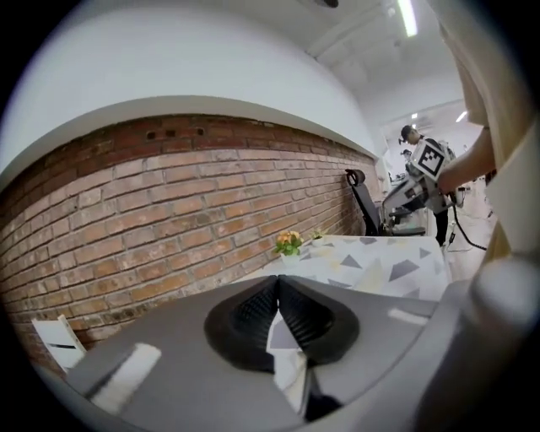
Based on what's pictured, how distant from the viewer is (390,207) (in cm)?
25.2

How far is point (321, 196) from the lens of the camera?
82.6 centimetres

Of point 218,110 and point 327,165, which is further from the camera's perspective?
point 327,165

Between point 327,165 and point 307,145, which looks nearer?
point 307,145

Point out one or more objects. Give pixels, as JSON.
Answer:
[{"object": "cloth", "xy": [283, 339]}]

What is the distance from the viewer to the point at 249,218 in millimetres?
524

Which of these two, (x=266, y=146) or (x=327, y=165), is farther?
(x=327, y=165)

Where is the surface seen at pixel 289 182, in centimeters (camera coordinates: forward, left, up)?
(67.1, -9.3, 17.3)

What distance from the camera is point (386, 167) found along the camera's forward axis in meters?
1.988

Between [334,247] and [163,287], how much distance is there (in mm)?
700

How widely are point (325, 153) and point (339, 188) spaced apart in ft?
1.056

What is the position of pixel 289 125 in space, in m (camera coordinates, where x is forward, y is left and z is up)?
(0.634, -0.098, 0.511)

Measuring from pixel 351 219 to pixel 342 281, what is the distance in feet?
3.158

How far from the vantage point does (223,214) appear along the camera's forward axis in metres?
0.464

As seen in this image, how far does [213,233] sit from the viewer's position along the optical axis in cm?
43.8

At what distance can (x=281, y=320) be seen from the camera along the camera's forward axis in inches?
9.70

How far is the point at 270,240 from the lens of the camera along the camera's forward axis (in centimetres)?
57.2

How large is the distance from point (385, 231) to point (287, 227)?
869 mm
